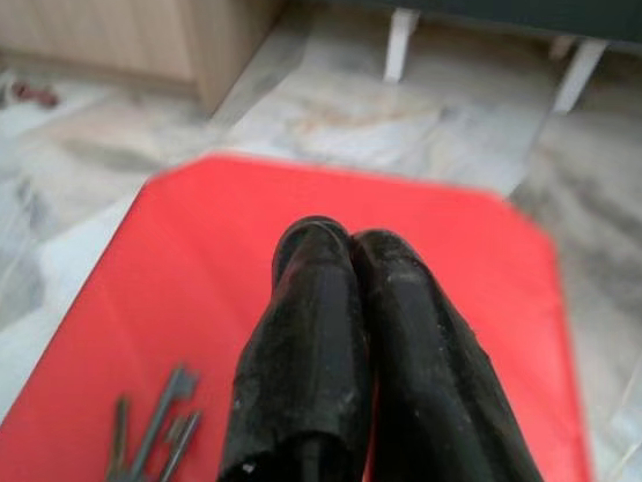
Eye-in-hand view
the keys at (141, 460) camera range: 193 millimetres
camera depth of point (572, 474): 199 millimetres
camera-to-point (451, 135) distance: 981 millimetres
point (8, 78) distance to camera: 1055 millimetres
